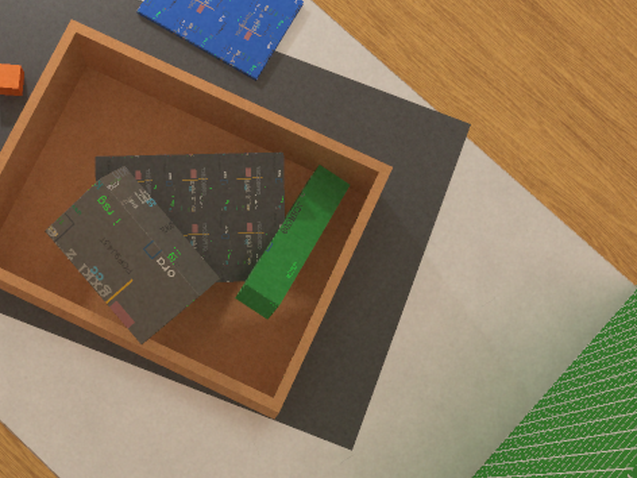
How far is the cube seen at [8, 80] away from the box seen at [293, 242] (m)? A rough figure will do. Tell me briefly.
approx 0.4 metres
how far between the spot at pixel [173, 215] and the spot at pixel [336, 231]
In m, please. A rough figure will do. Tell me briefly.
Around 0.2 metres, point to point.
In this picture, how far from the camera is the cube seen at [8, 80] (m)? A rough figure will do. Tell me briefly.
About 1.5 metres.
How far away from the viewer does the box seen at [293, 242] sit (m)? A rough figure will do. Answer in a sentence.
The depth is 1.4 metres.
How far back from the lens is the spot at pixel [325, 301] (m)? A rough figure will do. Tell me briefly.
1.4 metres.
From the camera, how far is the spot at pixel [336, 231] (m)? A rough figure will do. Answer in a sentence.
I'd say 1.5 metres.
